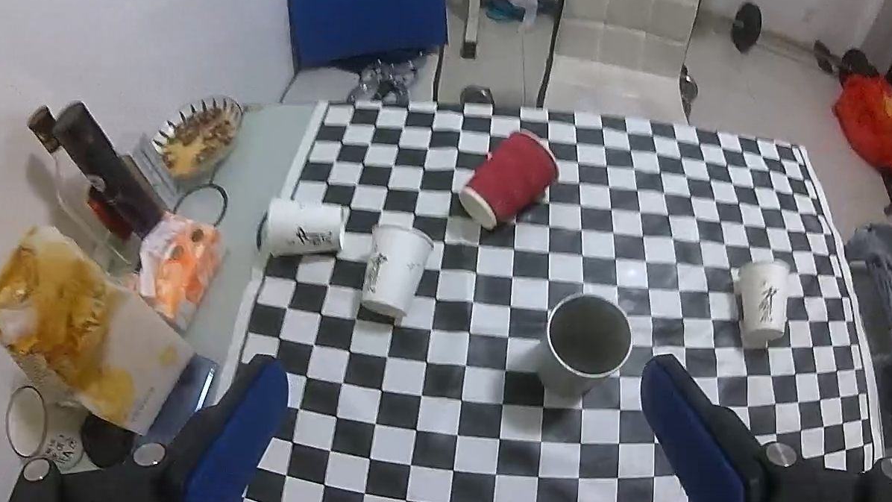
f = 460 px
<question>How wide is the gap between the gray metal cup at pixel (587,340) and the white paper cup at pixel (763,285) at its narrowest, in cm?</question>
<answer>19.2</answer>
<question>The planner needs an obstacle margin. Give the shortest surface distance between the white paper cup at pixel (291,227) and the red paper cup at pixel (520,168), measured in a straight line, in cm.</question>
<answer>14.2</answer>
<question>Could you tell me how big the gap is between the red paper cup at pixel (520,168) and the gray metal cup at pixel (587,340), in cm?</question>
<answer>14.6</answer>
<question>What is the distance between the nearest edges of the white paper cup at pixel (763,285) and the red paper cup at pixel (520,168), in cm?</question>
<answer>27.6</answer>
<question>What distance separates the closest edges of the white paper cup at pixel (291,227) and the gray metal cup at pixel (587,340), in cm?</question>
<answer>25.6</answer>
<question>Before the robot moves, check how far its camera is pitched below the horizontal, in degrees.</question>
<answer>60</answer>
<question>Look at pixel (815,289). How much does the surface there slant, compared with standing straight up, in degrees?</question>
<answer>90</answer>
